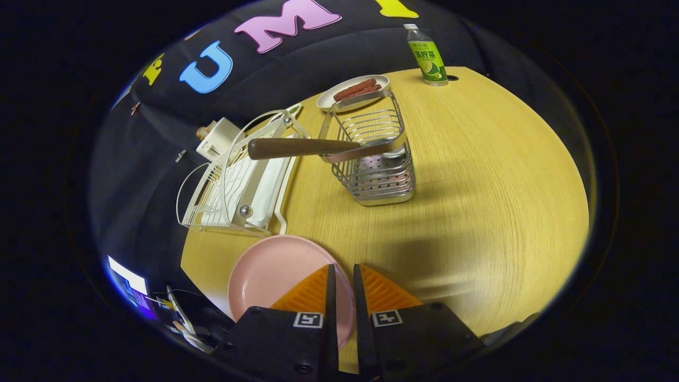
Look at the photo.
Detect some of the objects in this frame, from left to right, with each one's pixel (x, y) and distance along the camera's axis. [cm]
1. white wire dish rack: [236, 192]; 37.8 cm
2. pink plate: [272, 266]; 20.6 cm
3. white plate: [326, 100]; 40.7 cm

